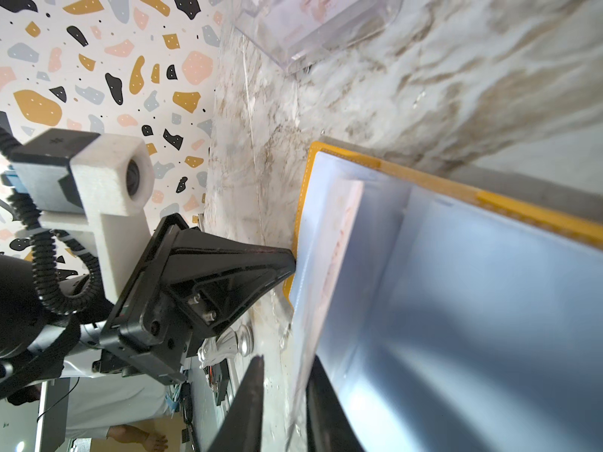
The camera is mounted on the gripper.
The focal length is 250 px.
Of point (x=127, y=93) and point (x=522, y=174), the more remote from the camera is point (x=127, y=93).
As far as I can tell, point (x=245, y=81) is 11.7 inches from the camera.
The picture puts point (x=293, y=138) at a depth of 7.3 inches.
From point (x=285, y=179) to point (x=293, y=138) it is 1.2 inches.
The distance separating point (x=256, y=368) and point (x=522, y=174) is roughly 3.7 inches.
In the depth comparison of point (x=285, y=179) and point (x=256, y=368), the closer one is point (x=256, y=368).
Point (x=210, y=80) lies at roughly 20.3 inches from the camera.
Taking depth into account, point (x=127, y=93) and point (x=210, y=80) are 6.4 inches apart.
